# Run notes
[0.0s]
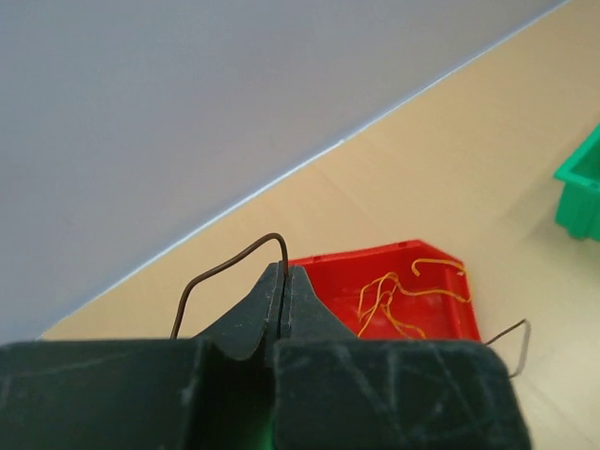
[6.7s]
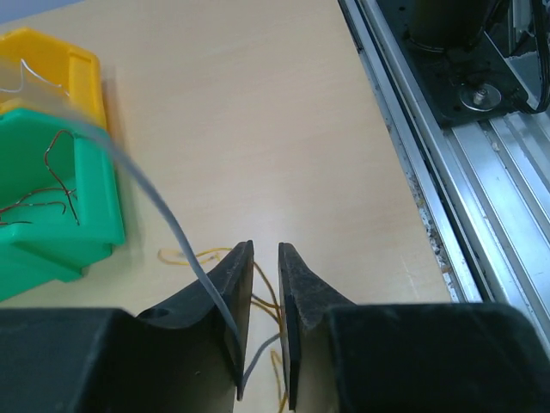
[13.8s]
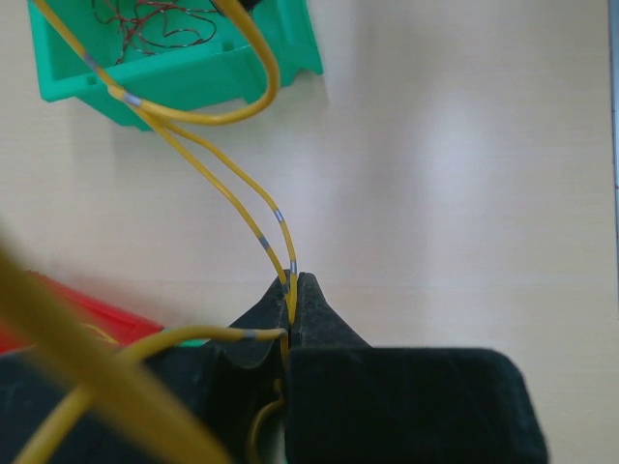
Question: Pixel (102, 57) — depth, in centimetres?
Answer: Seen from the camera, pixel (102, 57) lies at a depth of 30.1 centimetres.

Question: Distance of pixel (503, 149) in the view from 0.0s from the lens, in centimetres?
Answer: Looking through the camera, pixel (503, 149) in the view from 0.0s is about 49.9 centimetres away.

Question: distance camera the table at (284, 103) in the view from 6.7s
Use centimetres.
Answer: In camera coordinates, the table at (284, 103) in the view from 6.7s has a depth of 32.1 centimetres.

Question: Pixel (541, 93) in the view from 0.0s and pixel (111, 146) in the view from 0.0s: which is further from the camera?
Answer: Looking at pixel (541, 93) in the view from 0.0s and pixel (111, 146) in the view from 0.0s, the one further back is pixel (541, 93) in the view from 0.0s.

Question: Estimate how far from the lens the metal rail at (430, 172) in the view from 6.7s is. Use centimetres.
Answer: The metal rail at (430, 172) in the view from 6.7s lies at roughly 27.6 centimetres from the camera.

